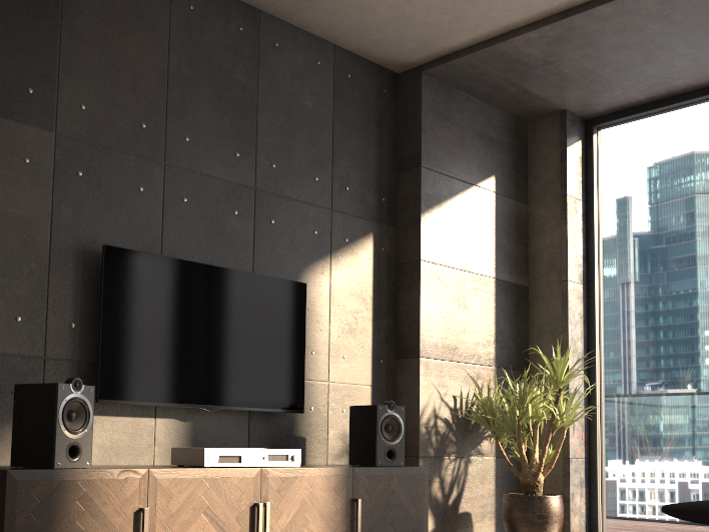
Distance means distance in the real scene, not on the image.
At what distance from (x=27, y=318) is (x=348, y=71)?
2.62 metres

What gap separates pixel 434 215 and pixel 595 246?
1.36 meters

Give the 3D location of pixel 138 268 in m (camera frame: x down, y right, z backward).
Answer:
(0.01, -1.01, -4.14)

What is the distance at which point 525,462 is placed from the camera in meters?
5.37

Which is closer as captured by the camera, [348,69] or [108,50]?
[108,50]

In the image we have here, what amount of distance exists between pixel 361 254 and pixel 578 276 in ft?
5.62

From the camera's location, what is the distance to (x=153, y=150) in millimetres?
4398

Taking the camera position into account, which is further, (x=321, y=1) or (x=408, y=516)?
(x=321, y=1)

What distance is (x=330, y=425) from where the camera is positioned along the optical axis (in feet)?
16.5

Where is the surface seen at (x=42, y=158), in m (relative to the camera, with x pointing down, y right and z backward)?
(-0.47, -1.39, -3.96)

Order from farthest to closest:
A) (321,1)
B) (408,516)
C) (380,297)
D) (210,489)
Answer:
(380,297)
(321,1)
(408,516)
(210,489)

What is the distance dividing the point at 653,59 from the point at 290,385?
296 centimetres

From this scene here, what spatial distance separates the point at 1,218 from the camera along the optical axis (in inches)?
149

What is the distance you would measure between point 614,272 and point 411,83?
1.91 metres

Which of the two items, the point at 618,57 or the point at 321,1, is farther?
the point at 618,57

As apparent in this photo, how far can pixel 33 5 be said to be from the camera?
13.2ft

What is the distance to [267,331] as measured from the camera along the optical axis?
4.66 meters

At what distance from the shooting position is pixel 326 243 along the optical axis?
17.0 ft

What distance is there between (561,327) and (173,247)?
2.91 m

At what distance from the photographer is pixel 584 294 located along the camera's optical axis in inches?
245

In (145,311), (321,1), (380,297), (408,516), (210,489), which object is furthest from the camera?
(380,297)

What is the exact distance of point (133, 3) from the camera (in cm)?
444

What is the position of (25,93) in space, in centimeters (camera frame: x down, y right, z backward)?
(-75, -145, -395)
